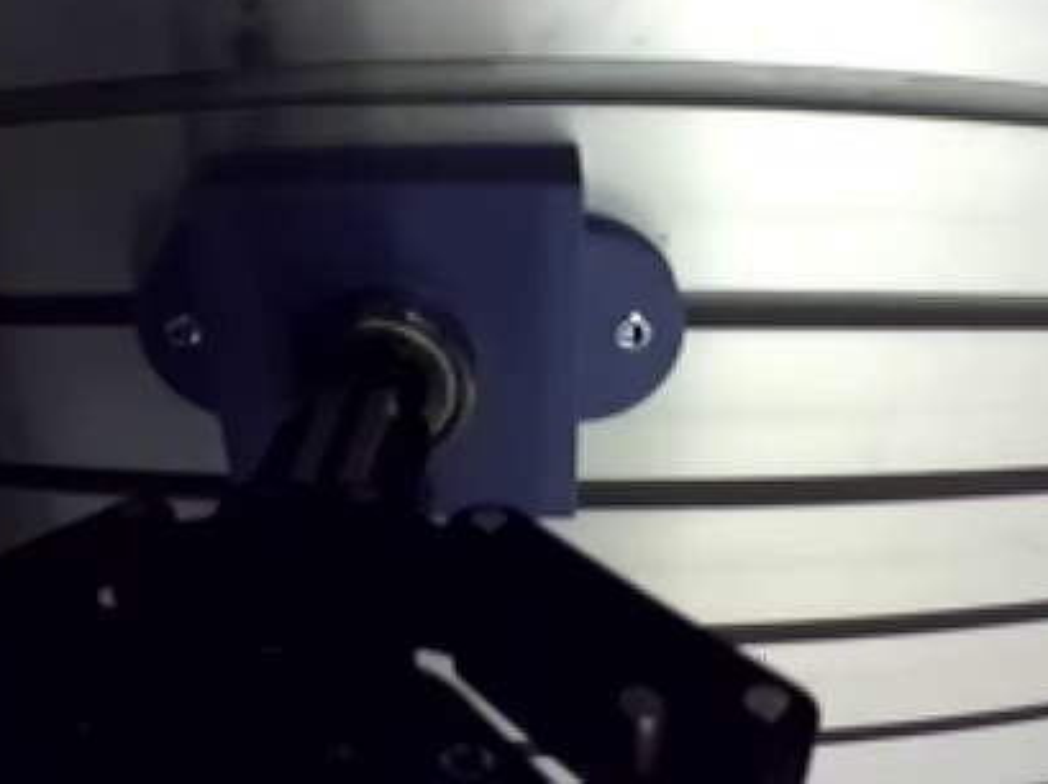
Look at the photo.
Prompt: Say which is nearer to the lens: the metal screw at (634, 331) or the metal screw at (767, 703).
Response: the metal screw at (767, 703)

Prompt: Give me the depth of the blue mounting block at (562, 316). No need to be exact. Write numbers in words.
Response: one hundred eighty-five millimetres

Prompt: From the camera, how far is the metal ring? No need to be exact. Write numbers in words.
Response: one hundred eighty-three millimetres

